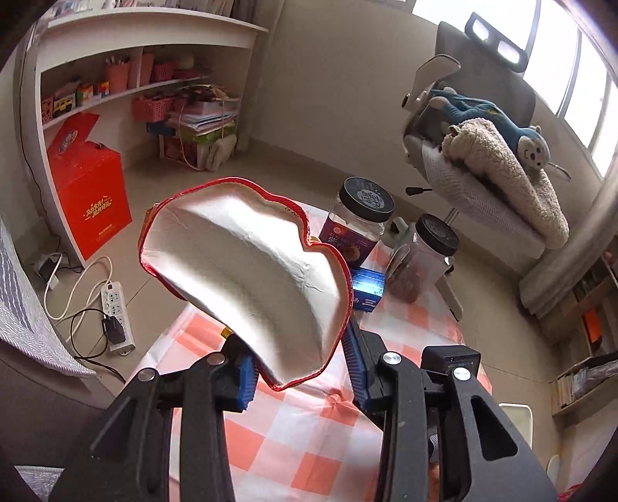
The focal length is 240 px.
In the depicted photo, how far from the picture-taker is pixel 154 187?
88.8 cm

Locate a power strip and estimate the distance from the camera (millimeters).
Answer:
(116,309), 477 millimeters

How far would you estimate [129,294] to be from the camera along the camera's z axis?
0.549 meters

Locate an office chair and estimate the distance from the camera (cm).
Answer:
[473,195], 38.1 cm

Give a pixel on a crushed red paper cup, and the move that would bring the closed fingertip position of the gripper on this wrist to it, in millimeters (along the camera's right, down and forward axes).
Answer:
(251,282), offset (-18, -25, -48)

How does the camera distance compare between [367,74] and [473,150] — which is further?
[367,74]

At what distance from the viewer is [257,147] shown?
49.80 inches

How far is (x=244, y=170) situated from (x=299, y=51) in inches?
27.57

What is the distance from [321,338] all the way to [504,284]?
5.549ft

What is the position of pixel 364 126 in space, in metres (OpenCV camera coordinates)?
(0.301, -0.640, 1.032)

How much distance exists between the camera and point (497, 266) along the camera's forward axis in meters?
1.180

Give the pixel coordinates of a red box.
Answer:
(89, 197)

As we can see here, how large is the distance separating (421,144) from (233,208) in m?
0.656

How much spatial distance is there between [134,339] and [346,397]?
529 mm

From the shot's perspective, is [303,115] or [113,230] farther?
[303,115]

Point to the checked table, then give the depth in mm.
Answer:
(309, 444), 237 mm

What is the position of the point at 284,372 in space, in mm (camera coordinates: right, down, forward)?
(-8, 46, 86)

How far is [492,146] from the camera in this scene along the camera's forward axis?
335 mm

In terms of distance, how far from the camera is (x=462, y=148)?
37.2 cm

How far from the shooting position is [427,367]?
0.618ft

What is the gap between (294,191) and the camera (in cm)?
113.0
